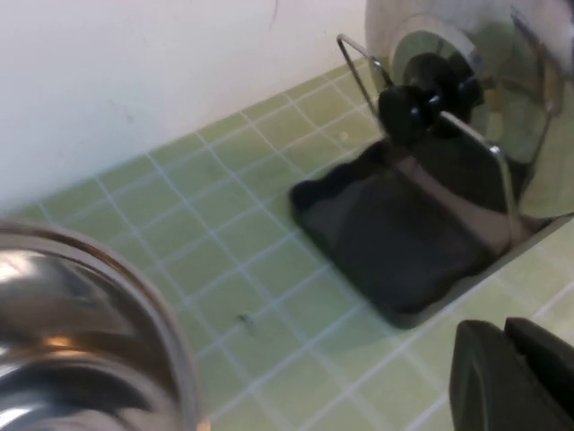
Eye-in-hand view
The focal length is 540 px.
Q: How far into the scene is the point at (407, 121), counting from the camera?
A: Depth: 33.3 centimetres.
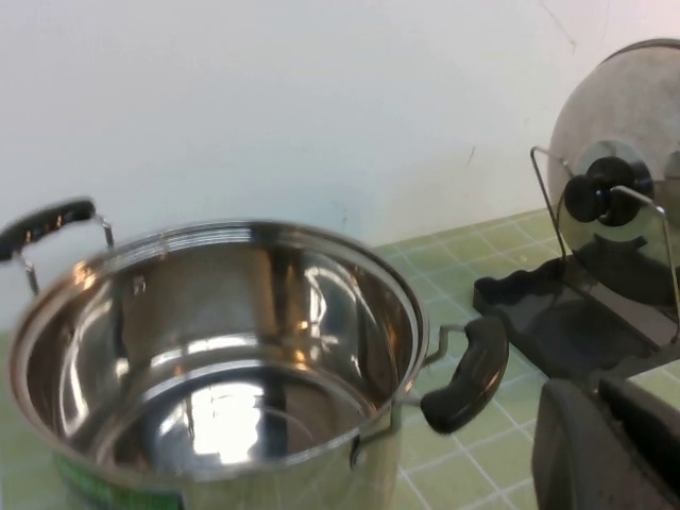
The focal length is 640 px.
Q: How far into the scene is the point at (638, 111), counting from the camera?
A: Depth: 48.8 centimetres.
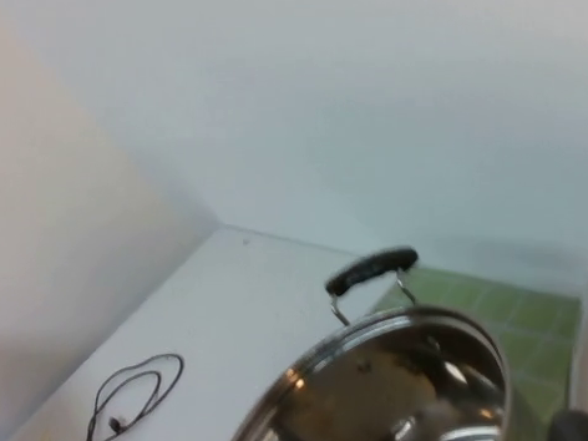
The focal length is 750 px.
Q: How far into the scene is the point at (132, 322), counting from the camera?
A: Depth: 129.1 centimetres.
